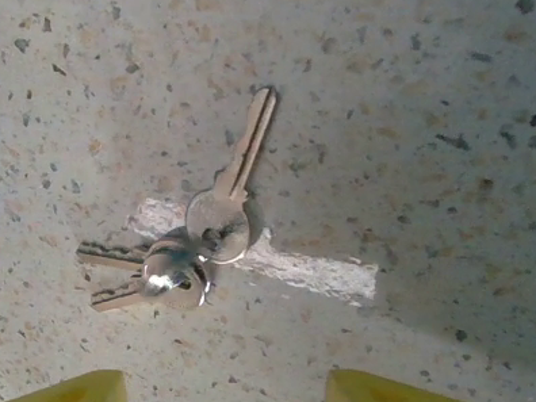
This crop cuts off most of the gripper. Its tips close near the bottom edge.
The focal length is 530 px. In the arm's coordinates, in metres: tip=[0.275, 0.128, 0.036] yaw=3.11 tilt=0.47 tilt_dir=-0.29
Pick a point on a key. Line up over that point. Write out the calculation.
Key: at (241, 168)
Going straight down, the gripper lands at: (280, 316)
Gap right in the image ~ -0.009 m
Gap up in the image ~ 0.034 m
Image right, in the arm's axes = (cos(yaw), sin(yaw)) = (cos(3.11), sin(3.11)) = (-1.000, 0.032)
Image up, in the arm's axes = (-sin(yaw), cos(yaw)) = (-0.032, -1.000)
Move = gap right * image right + gap up * image up = -0.009 * (-1.000, 0.032) + 0.034 * (-0.032, -1.000) = (0.008, -0.034) m
New position = tip + move = (0.275, 0.128) + (0.008, -0.034) = (0.283, 0.094) m
Length of the move = sqrt(0.008**2 + (-0.034)**2) = 0.035 m
Already lined up (within 0.02 m)? 0.035 >= 0.02, so no
